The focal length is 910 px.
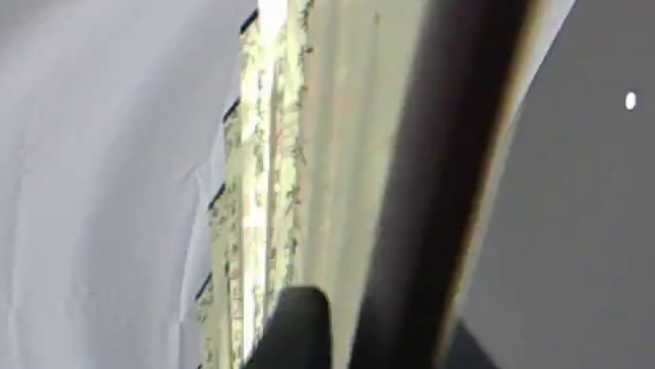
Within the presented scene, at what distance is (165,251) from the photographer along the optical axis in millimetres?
1691

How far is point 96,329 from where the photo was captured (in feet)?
5.752

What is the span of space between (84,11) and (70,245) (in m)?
0.444

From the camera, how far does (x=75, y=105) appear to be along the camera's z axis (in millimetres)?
1476

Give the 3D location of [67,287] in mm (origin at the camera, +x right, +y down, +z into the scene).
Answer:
(-468, 184, 1672)

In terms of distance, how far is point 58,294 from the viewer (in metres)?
1.675

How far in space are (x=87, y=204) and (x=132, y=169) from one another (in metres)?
0.100

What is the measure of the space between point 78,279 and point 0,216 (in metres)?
0.197

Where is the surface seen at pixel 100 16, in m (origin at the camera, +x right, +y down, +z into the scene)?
(-0.347, -0.257, 1.401)

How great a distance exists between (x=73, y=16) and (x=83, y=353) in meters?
0.698

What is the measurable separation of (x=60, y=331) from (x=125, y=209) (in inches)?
11.46

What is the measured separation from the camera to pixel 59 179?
5.065ft

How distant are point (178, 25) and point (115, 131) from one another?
8.45 inches

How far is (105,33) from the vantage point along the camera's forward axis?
1419 millimetres

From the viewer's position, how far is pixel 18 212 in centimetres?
155.4

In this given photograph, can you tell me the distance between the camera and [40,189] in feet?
5.061

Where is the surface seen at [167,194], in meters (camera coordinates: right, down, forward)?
(-0.283, 0.017, 1.623)

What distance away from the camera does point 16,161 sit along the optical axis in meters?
1.500
